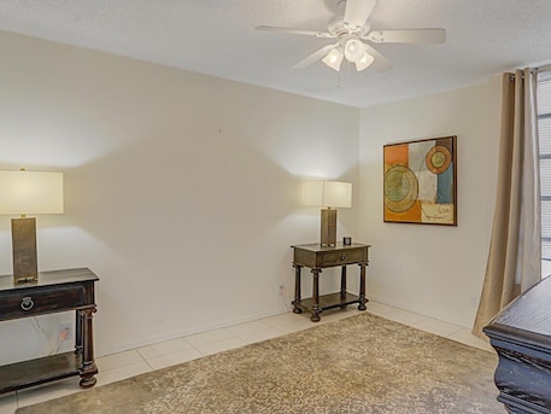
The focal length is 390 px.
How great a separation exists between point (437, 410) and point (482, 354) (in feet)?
3.42

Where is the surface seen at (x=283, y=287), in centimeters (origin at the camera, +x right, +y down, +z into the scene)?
(10, 88, 431)

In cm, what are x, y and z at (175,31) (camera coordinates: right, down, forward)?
(-68, -121, 278)

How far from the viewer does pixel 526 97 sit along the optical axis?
3063 mm

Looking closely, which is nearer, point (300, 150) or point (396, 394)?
point (396, 394)

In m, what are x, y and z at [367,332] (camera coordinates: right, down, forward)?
(0.88, 1.19, 3.67)

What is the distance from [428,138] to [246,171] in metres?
1.97

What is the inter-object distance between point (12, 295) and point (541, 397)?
9.36ft

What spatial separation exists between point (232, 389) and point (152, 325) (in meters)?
1.15

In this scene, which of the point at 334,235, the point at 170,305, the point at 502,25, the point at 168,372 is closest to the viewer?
the point at 502,25

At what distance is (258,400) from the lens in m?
2.55

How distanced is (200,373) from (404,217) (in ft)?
8.72

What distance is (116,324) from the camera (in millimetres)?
3373

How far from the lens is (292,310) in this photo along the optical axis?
170 inches

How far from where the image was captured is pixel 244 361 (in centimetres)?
312

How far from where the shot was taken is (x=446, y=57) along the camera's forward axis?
117 inches

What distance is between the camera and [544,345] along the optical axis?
60 centimetres

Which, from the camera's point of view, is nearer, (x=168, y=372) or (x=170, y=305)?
(x=168, y=372)

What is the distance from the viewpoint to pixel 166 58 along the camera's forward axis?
132 inches

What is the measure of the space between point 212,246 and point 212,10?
6.97 feet

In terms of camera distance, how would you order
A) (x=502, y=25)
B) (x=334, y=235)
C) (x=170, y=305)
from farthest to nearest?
1. (x=334, y=235)
2. (x=170, y=305)
3. (x=502, y=25)

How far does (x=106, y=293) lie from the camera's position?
3332mm

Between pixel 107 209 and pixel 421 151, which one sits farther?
pixel 421 151
